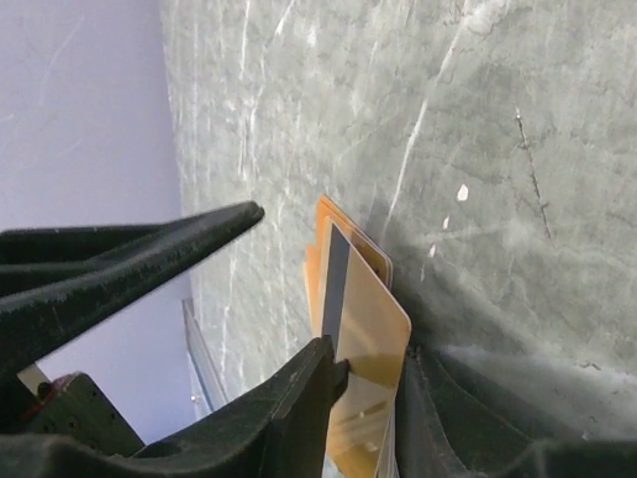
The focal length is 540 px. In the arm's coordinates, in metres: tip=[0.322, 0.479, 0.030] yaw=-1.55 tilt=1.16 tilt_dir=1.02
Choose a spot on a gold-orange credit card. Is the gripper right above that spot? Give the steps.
Gold-orange credit card: pixel (366, 322)
Going straight down, the gripper lands at: (383, 346)
Offset right in the picture ≈ -0.010 m
Offset up in the picture ≈ 0.003 m
Picture right, in the arm's axes = (cos(yaw), sin(yaw)) = (cos(-1.55), sin(-1.55)) = (0.021, -1.000)
Picture up, in the arm's axes = (-sin(yaw), cos(yaw)) = (1.000, 0.021)
Move = offset right × picture right + offset up × picture up = -0.010 × (0.021, -1.000) + 0.003 × (1.000, 0.021) = (0.003, 0.010) m
New position = tip + move = (0.322, 0.479) + (0.003, 0.010) = (0.325, 0.489) m
Distance to move = √(0.003² + 0.010²) = 0.010 m
Lined up (within 0.02 m)? 0.010 < 0.02, so yes
